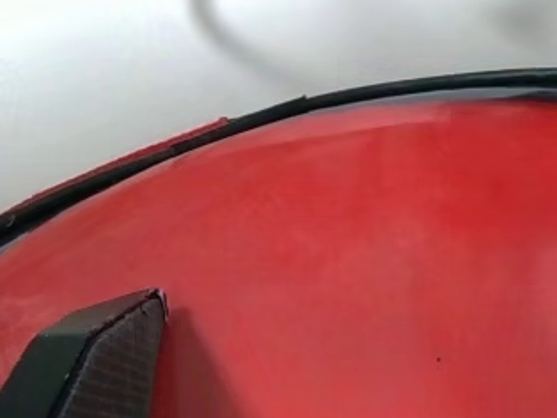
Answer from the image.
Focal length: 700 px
Let me know the depth of the surface at 105,193. (Unit: millimeters) Tell me briefly.
=> 118 millimetres, roughly.
What's the camera-distance offset of the surface at 11,85 beyond the surface at 311,128, in millimeters? Tell me briefly.
=> Looks like 35 millimetres.
Which is the far one, the surface at 494,89 or the surface at 70,399? Tell me briefly.
=> The surface at 494,89 is the farther one.
Distance, the surface at 240,0 to the surface at 11,85, in millimeters? Tell me briefly.
=> About 59 millimetres, straight-line.
How far is the surface at 408,22 from me, looking through this camera, in millimeters? Tell me briefly.
=> Looks like 174 millimetres.
What depth would a depth sensor at the camera report for the surface at 240,0, in millimeters? Tell me briefly.
=> Roughly 180 millimetres from the viewpoint.
